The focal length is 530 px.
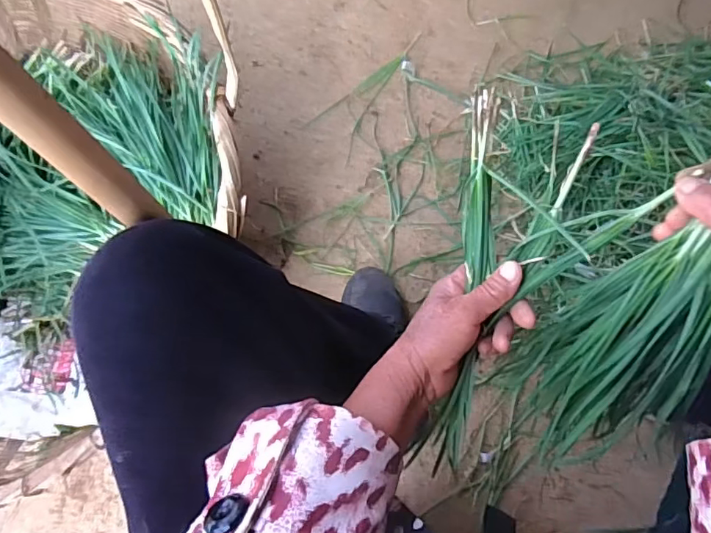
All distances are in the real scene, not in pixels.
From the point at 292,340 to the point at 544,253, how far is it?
0.676 feet

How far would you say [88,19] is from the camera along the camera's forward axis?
2.680ft

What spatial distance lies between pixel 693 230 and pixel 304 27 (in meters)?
0.76

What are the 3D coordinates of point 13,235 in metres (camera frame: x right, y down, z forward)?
(-0.464, -0.042, 0.761)

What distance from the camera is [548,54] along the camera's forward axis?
850mm

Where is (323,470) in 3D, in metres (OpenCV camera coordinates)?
(-0.019, 0.126, 0.329)

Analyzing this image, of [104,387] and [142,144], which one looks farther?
[142,144]

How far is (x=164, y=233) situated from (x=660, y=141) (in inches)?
23.53

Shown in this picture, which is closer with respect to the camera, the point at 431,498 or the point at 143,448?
the point at 143,448

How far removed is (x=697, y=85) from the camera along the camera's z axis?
718 millimetres

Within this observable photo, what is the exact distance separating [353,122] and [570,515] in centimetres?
66.2

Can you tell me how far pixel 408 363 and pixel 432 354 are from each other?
19 mm

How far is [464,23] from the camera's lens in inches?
34.94

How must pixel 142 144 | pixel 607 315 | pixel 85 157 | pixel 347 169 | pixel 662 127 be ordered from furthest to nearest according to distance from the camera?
pixel 347 169
pixel 142 144
pixel 662 127
pixel 607 315
pixel 85 157

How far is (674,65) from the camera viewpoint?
29.87 inches

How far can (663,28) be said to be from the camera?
0.84 meters

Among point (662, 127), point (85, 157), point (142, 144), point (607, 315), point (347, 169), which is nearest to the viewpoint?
point (85, 157)

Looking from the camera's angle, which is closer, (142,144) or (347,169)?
(142,144)

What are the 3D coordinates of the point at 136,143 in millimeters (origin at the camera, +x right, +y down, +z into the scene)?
(-296, -167, 746)

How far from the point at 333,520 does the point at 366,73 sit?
73.9 cm

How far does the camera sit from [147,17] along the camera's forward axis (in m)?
0.75

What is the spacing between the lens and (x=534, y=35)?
86.5 centimetres

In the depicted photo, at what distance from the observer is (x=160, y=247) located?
369mm
